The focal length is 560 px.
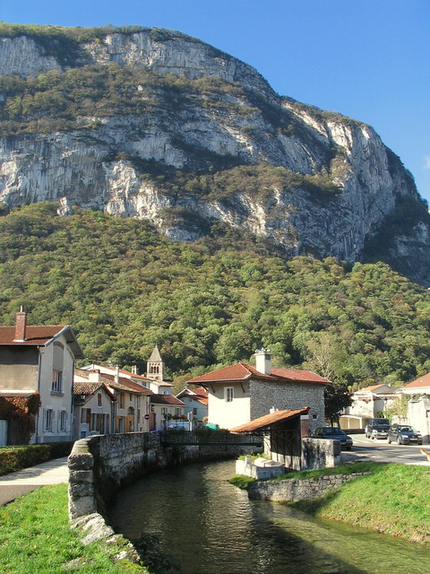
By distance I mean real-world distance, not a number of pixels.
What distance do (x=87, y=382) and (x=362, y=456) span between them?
23272mm

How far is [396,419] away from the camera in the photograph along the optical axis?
56.4m

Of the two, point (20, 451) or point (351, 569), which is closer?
point (351, 569)

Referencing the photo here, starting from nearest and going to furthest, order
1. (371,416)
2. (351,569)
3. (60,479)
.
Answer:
1. (351,569)
2. (60,479)
3. (371,416)

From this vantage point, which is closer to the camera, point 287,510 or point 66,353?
point 287,510

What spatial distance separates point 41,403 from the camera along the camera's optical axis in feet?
99.9

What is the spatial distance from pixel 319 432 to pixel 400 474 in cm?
1866

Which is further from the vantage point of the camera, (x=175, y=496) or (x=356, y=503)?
(x=175, y=496)

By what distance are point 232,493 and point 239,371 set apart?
70.5ft

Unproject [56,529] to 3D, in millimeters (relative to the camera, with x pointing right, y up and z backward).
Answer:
(-3139, -4811, -11211)

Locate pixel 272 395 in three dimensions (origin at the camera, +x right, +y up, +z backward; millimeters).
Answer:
(4790, -9023, -46812)

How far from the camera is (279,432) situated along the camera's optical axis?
29141 mm

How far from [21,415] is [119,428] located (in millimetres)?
17790

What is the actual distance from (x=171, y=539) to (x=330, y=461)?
9.34 m

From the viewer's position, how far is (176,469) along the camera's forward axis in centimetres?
3744

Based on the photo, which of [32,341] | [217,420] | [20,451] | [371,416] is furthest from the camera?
[371,416]

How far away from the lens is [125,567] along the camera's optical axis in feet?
28.1

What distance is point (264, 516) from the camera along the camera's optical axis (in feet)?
64.4

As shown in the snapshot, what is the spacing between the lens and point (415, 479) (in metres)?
18.4

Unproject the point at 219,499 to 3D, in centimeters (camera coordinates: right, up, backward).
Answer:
(20, -875, -2333)

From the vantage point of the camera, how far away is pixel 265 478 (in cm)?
2558

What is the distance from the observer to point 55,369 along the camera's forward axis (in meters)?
33.2

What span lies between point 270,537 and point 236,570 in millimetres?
3510
